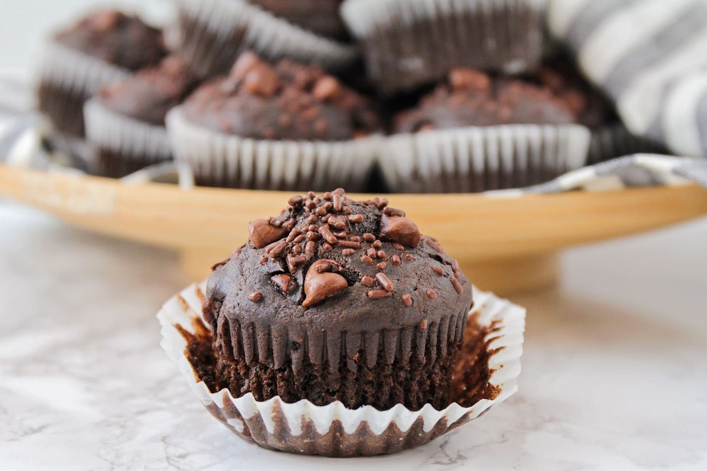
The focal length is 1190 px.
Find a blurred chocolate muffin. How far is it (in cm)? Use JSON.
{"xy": [92, 63], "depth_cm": 51.7}
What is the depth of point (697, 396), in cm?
34.9
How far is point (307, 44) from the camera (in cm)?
45.7
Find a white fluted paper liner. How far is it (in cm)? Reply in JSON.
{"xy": [338, 418], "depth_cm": 29.3}
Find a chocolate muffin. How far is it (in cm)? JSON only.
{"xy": [339, 308], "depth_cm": 29.3}
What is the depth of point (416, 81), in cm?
45.4
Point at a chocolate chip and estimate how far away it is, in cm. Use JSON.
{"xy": [321, 282], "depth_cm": 28.9}
